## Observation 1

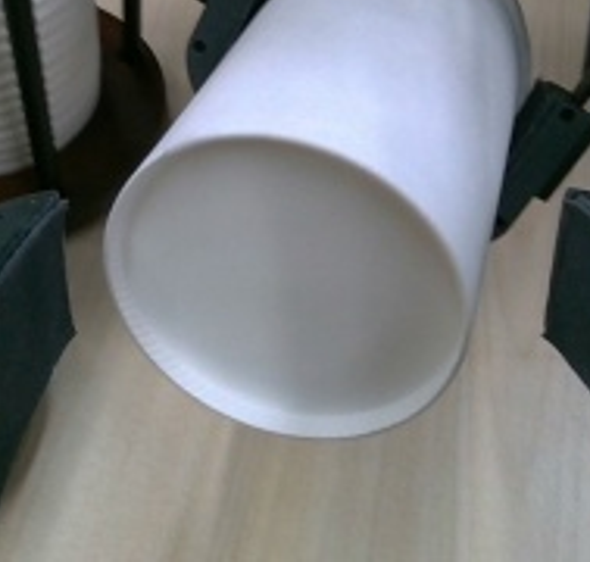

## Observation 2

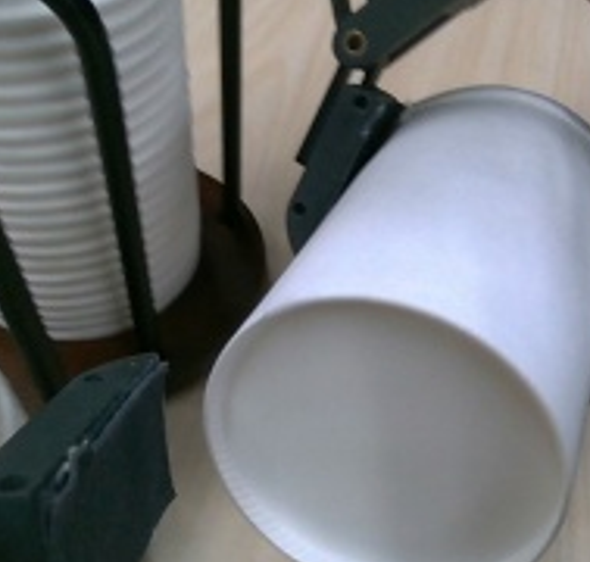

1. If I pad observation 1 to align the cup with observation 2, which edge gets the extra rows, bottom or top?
Top.
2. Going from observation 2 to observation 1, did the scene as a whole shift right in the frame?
No.
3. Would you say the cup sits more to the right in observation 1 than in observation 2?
No.
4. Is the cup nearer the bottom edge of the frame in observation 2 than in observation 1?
Yes.
